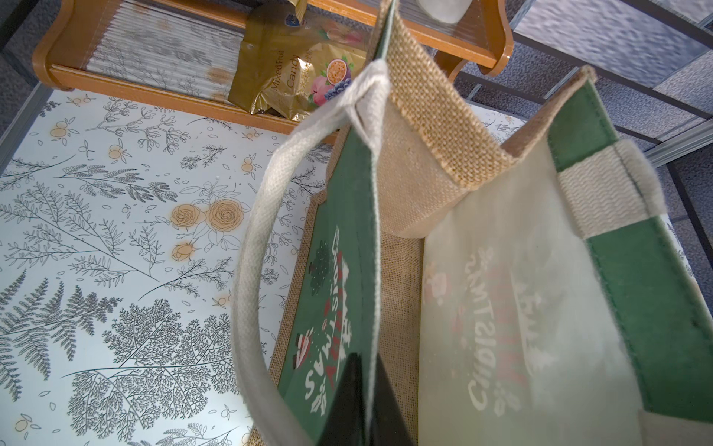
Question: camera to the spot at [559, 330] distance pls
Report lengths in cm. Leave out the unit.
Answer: 14.2

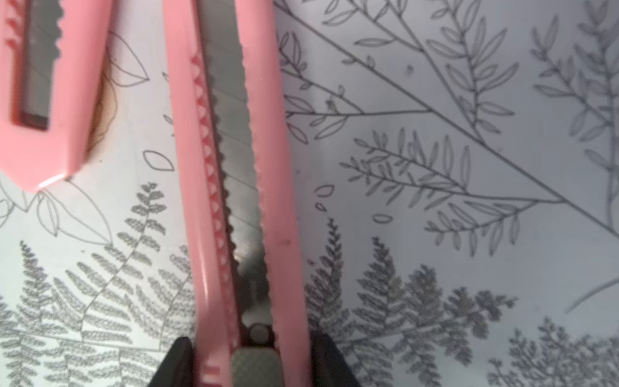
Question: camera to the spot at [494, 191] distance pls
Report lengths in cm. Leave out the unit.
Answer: 9.6

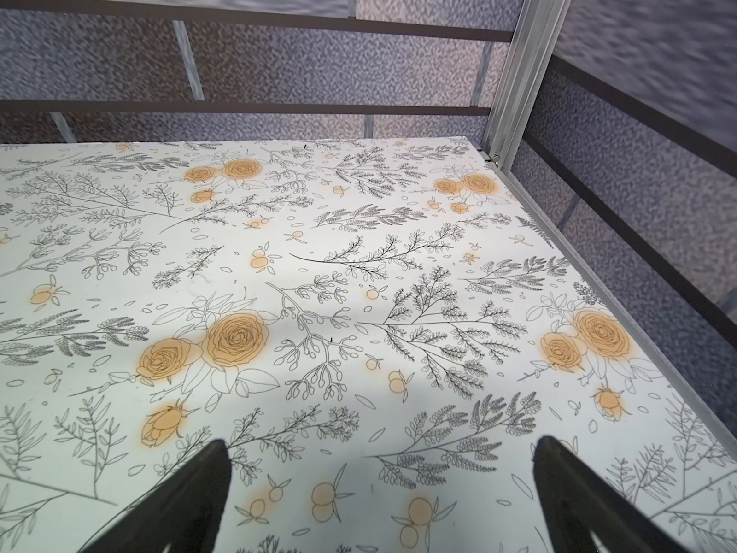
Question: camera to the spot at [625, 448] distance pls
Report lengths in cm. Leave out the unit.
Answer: 17.0

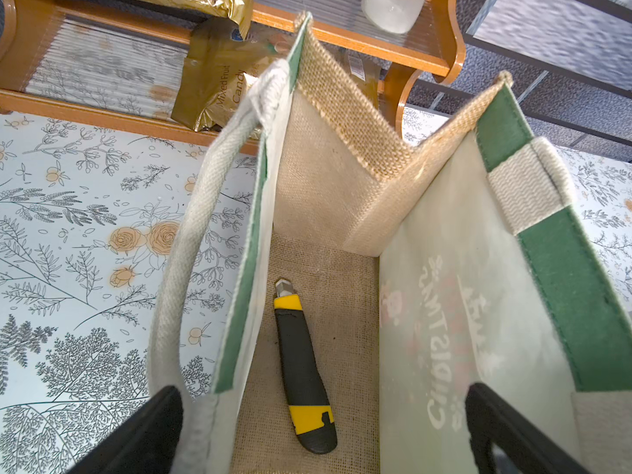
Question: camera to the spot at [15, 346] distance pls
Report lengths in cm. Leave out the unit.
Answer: 26.0

